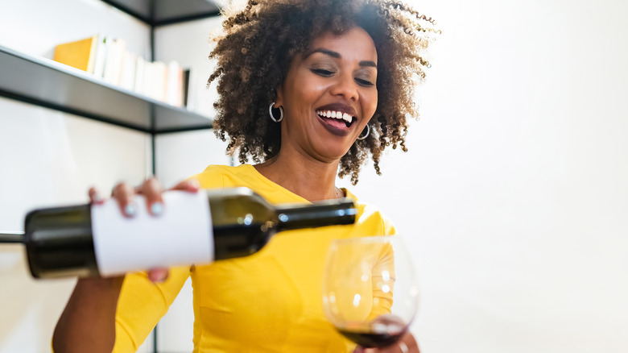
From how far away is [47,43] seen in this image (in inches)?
92.8

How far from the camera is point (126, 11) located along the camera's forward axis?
2949 mm

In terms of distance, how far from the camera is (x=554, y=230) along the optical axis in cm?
245

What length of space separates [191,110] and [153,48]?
64cm

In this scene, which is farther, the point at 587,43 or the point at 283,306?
the point at 587,43

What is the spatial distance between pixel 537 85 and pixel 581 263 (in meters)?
0.86

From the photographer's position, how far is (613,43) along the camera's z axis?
2445 millimetres

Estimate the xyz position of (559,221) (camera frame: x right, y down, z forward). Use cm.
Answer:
(114, 21, 245)

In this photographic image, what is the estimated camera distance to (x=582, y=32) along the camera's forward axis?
2496 mm

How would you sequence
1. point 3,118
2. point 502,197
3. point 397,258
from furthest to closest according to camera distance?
point 502,197 → point 3,118 → point 397,258

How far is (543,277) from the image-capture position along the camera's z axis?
2449mm

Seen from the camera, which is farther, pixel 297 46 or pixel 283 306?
pixel 297 46

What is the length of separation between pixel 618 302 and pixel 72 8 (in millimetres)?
2835

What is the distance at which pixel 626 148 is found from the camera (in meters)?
2.39

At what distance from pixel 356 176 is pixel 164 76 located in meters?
1.44

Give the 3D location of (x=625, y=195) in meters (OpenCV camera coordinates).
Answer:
(1.40, 0.08, 2.37)

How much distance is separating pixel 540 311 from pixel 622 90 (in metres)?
1.08

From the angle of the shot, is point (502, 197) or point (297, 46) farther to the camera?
point (502, 197)

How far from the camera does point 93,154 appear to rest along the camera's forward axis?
2645 millimetres

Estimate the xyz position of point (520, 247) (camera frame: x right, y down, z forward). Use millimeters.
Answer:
(972, 331, 2494)

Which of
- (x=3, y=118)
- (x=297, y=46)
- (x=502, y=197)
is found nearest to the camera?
(x=297, y=46)

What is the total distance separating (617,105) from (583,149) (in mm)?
244

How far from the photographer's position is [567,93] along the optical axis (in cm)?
250
